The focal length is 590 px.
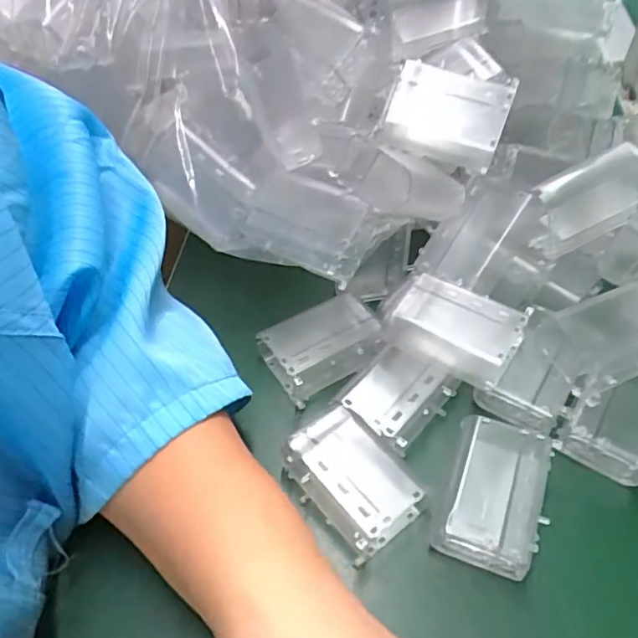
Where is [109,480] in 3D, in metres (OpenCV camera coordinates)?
(-0.073, 0.056, 0.203)

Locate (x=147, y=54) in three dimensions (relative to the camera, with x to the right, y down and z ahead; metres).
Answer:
(-0.092, -0.142, 0.313)

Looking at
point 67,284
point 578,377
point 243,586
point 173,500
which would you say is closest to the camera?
point 243,586

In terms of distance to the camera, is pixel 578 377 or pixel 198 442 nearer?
pixel 198 442

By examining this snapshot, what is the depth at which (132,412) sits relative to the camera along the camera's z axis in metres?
0.201

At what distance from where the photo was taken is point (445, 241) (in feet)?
0.953

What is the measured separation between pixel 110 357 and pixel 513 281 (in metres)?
0.194

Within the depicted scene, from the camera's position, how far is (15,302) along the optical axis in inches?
6.59

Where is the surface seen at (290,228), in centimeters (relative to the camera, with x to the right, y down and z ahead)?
(-1.3, -4.1, 26.9)

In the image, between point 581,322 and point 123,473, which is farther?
point 581,322

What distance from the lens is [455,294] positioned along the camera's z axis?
0.273 m

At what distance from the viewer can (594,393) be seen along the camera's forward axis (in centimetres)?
25.8

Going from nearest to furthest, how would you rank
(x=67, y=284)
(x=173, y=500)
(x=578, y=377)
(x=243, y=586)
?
(x=243, y=586) < (x=173, y=500) < (x=67, y=284) < (x=578, y=377)

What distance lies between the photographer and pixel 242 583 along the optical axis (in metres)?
0.158

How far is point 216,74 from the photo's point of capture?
0.294 metres

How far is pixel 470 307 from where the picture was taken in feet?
0.887

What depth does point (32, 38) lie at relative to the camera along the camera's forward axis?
304 mm

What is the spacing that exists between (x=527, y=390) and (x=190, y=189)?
18.7 centimetres

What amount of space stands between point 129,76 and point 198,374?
0.567 ft

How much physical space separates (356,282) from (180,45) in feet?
0.538

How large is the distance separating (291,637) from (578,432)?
0.163 m

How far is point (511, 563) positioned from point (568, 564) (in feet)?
0.111

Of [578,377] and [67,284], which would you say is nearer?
[67,284]
